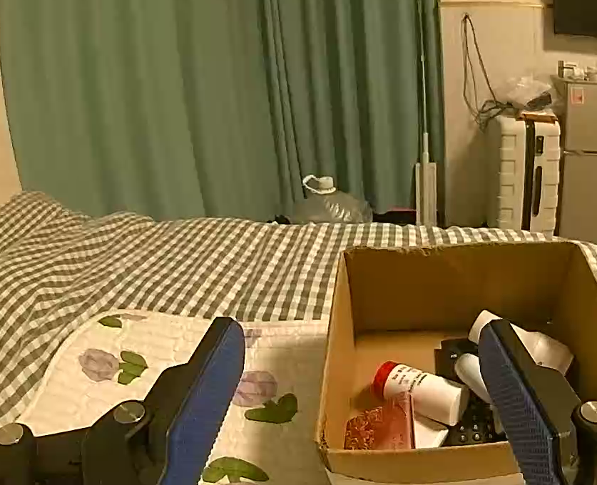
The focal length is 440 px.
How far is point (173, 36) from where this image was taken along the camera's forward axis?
57.33 inches

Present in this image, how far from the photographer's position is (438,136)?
6.873ft

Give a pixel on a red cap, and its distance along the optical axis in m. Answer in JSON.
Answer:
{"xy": [384, 376], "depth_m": 0.346}

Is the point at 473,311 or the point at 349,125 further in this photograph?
the point at 349,125

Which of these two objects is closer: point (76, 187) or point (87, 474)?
point (87, 474)

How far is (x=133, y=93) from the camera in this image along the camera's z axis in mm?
1330

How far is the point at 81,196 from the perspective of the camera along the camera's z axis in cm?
119.8

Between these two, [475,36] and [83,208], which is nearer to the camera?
[83,208]

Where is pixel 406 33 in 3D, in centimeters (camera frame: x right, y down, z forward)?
(52.1, -104.2, 196.5)

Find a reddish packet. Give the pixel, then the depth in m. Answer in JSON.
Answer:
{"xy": [380, 428], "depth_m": 0.313}

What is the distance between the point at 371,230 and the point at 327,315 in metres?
0.191

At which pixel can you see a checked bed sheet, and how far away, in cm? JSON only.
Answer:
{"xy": [20, 267], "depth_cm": 50.5}

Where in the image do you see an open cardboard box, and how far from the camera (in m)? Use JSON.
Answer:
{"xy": [369, 296], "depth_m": 0.401}

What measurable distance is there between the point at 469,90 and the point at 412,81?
11.81 inches

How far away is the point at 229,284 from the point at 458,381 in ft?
0.994

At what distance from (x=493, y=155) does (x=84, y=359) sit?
5.758ft

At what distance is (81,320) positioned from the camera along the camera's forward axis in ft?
1.479

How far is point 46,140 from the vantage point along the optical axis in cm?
103.6

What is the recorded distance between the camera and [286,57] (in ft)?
7.187

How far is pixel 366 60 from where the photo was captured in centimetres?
206.4

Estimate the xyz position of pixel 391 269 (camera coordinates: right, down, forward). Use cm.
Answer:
(8.1, 2.4, 37.8)
